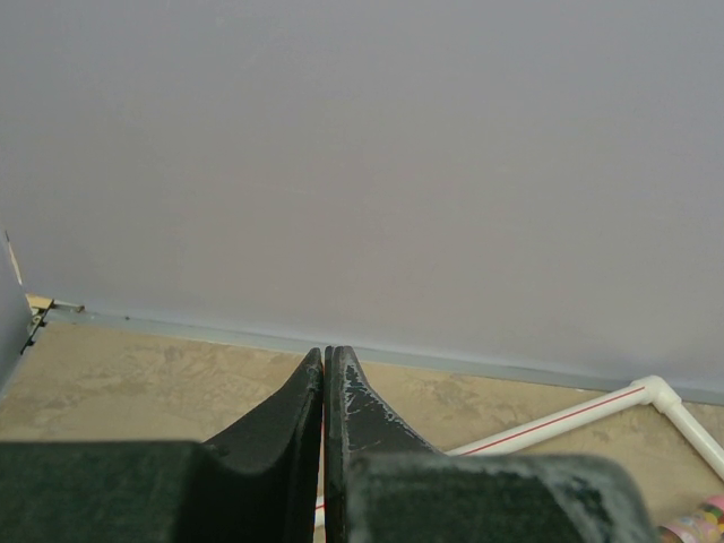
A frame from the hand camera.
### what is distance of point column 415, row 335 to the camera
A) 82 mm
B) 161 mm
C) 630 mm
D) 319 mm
C

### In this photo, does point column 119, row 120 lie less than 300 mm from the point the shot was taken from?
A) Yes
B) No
B

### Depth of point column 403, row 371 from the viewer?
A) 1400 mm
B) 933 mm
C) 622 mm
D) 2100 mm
C

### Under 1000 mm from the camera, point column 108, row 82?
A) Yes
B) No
A

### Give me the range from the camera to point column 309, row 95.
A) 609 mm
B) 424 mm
B

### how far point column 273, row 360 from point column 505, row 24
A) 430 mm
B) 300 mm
A

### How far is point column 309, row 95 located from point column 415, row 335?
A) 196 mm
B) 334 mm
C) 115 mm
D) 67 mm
B

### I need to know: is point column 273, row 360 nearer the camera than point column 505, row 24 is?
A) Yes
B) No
B

